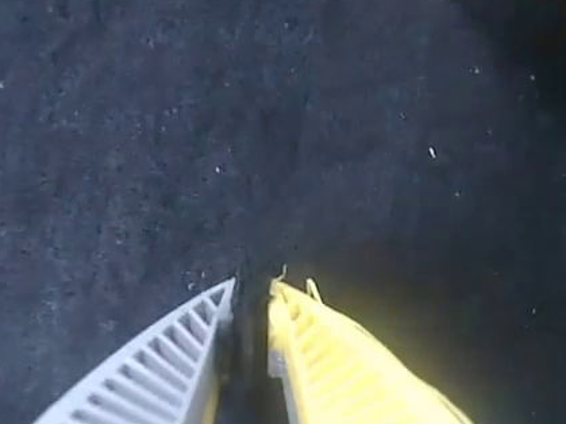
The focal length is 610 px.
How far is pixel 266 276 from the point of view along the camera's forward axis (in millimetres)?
134

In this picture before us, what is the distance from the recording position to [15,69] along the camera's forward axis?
0.136 meters

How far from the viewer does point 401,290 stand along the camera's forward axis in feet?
0.439

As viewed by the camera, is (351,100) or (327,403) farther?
(351,100)

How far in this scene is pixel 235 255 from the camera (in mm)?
134

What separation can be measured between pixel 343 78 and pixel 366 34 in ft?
0.037

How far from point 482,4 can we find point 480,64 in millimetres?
14

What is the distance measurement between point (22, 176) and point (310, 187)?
62mm

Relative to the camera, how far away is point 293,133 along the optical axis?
13.6 centimetres

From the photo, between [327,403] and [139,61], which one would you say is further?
[139,61]

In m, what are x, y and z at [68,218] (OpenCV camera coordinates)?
(-0.046, 0.001, 0.135)

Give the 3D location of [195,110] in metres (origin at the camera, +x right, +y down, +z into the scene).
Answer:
(-0.019, -0.022, 0.136)

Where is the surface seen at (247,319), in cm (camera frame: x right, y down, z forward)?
(-0.7, 2.3, 13.2)

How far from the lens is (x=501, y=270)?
134 millimetres

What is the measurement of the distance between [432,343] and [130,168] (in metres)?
0.076

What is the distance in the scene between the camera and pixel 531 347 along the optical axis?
133 millimetres

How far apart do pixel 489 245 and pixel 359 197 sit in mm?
30

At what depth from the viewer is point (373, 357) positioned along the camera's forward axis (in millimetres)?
98

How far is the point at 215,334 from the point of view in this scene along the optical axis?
0.115 m

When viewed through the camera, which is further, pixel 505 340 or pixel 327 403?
pixel 505 340
